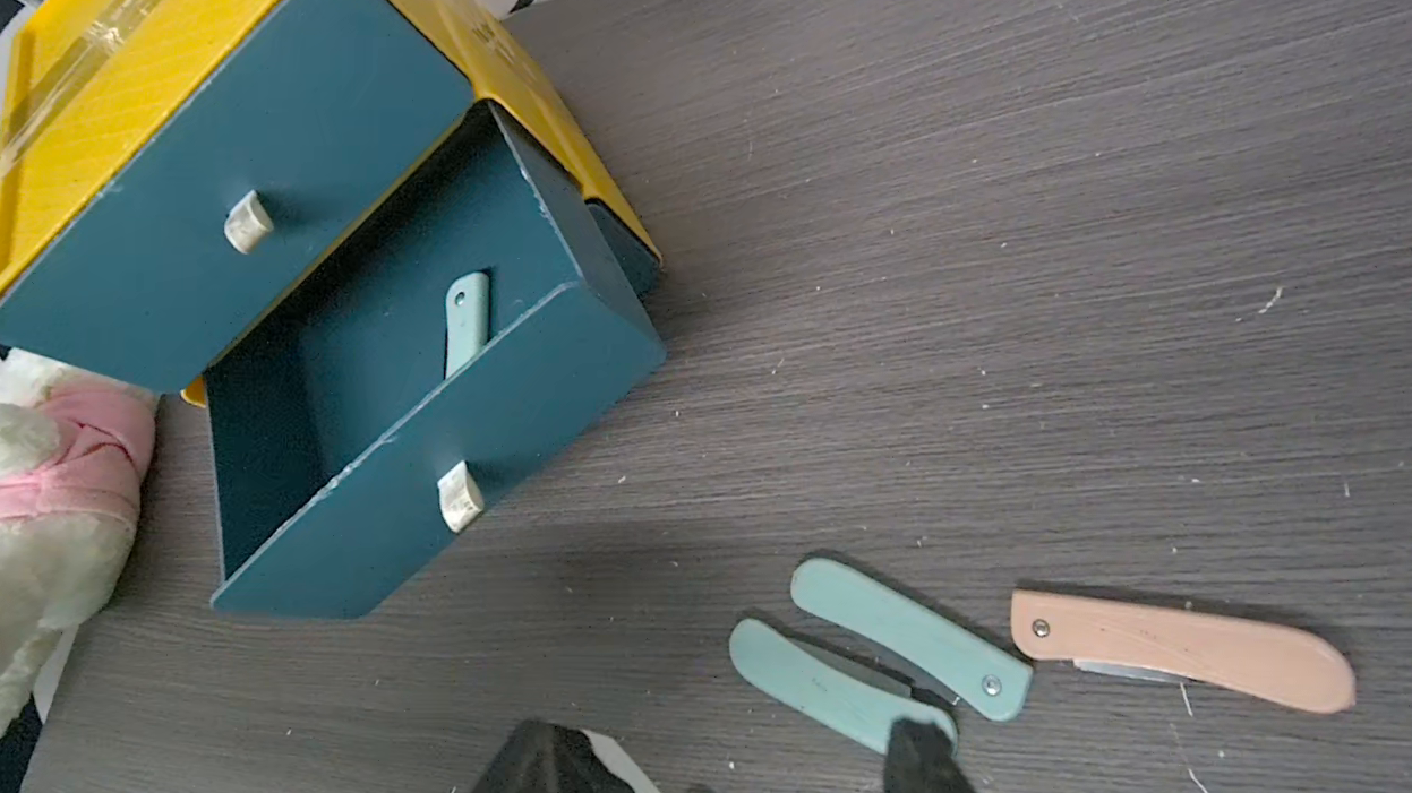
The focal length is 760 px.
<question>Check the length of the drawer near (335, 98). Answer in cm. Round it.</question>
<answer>18 cm</answer>
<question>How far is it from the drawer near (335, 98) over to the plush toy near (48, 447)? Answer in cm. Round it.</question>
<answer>41 cm</answer>
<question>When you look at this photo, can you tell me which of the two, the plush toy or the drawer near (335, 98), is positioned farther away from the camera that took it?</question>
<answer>The plush toy</answer>
